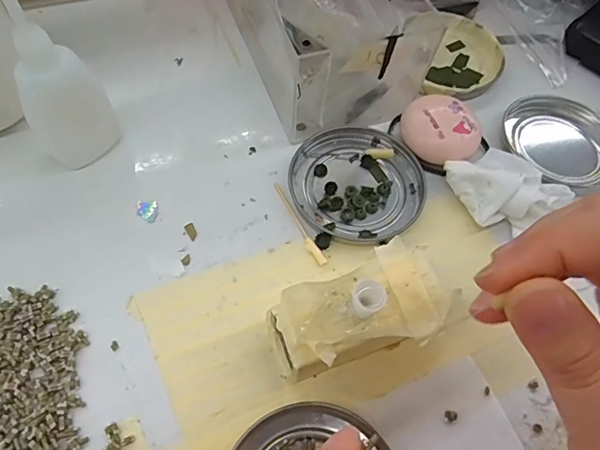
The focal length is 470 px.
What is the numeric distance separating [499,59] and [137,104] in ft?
0.830

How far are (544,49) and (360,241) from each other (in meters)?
0.216

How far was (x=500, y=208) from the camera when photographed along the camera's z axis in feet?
0.866

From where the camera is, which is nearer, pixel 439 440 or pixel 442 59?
pixel 439 440

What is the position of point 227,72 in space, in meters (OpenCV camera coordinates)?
(-0.050, -0.106, 0.324)

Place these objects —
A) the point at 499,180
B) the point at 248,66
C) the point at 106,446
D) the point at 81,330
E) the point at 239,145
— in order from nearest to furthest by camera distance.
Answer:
1. the point at 106,446
2. the point at 81,330
3. the point at 499,180
4. the point at 239,145
5. the point at 248,66

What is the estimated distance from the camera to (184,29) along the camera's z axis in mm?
341

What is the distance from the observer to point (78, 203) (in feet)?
0.875

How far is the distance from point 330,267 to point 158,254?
0.094 meters

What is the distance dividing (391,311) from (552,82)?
23.4cm

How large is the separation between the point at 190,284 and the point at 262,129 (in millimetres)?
113

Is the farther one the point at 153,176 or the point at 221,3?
the point at 221,3

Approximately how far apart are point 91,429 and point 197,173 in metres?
0.145

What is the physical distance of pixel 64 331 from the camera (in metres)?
0.229

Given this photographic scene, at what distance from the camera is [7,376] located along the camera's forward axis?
0.708 ft

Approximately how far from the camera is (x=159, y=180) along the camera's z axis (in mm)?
276

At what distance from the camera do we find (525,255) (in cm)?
12.9

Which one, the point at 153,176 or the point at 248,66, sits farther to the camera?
the point at 248,66

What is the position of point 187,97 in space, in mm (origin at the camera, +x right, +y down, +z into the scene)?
(-75, -85, 310)

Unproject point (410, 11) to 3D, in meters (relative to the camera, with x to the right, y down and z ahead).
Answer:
(0.087, -0.167, 0.366)

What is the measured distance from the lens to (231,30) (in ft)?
1.118

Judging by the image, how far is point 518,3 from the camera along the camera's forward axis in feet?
1.196

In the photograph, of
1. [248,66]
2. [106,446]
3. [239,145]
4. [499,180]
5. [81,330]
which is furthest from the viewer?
[248,66]
